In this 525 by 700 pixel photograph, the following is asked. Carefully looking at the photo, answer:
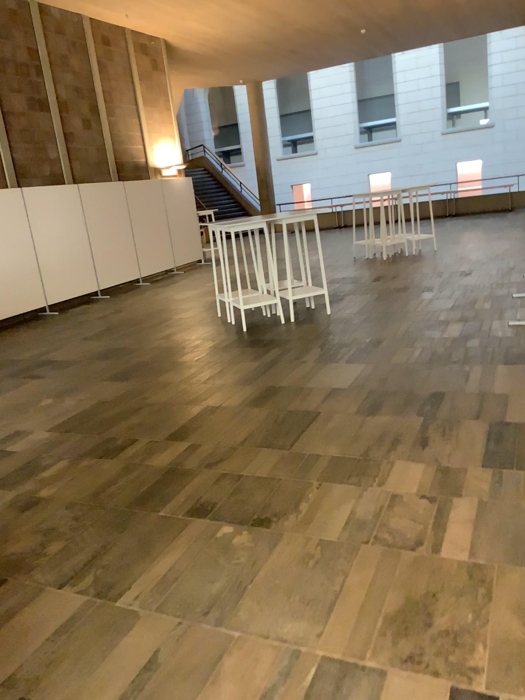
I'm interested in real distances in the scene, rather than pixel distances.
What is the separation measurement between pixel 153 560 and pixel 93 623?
0.38 m

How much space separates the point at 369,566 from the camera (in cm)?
229

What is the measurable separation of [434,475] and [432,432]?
526mm

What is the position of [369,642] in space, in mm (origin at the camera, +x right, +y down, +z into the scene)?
(354, 987, 1910)

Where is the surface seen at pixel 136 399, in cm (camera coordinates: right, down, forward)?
(-96, 44, 450)

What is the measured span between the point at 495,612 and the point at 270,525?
1011 mm

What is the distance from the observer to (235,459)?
3.33 meters

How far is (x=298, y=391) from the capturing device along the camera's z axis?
430 centimetres

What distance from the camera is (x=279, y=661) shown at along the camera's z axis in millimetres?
1880

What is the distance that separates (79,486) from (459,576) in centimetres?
203

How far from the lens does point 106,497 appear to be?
3.06 m

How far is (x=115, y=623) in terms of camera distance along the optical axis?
7.01 ft

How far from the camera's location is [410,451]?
3.17 meters

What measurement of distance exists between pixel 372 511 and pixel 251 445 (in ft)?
3.33

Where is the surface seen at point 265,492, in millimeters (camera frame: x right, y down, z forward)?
(20, 757, 2934)

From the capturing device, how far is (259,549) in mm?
2473

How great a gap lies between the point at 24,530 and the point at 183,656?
1.26 meters

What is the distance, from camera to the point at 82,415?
4.29m
